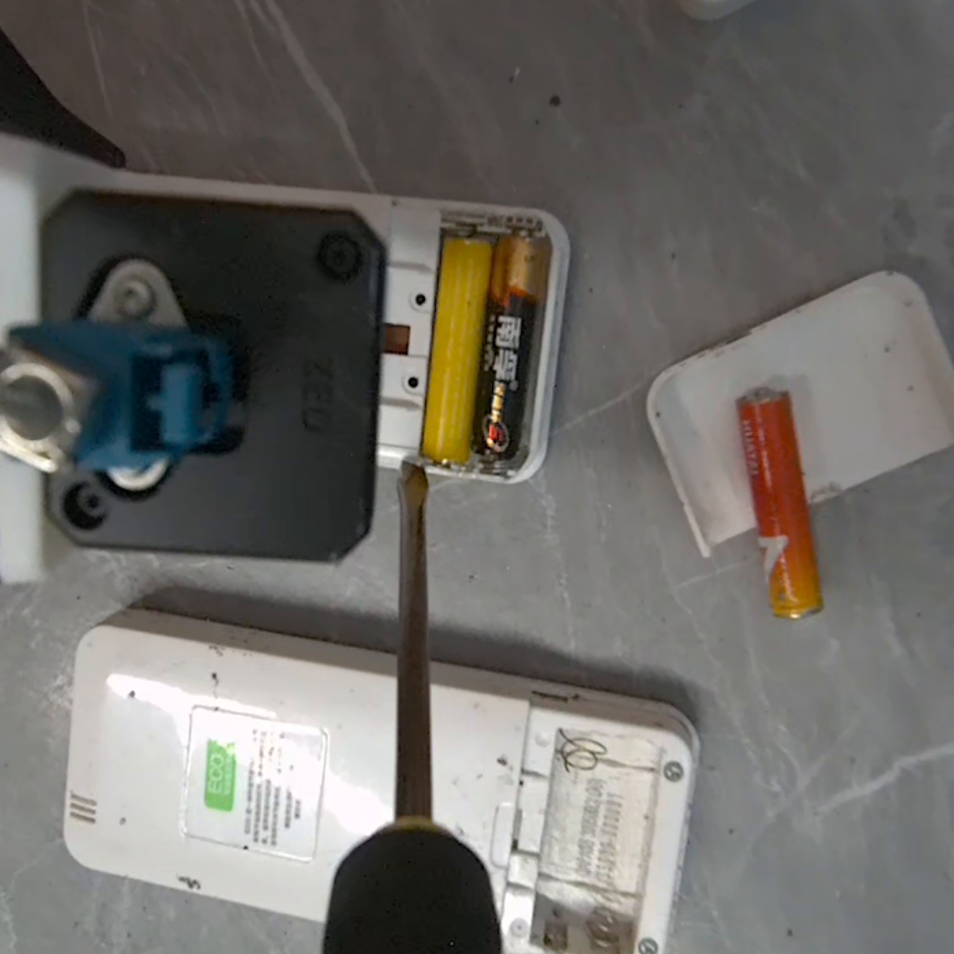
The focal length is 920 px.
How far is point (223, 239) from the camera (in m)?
0.081
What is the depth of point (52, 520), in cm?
8.7
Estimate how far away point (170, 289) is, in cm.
8.2
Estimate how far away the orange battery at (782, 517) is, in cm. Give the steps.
Actual span ≈ 4.3 cm
Edge pixels: (761, 390), (800, 617)
Apparent span = sqrt((800 - 761)^2 + (617 - 390)^2) = 230 px
Depth = focal length * actual span / apparent span = 920 * 4.3 / 230 = 17.2 cm
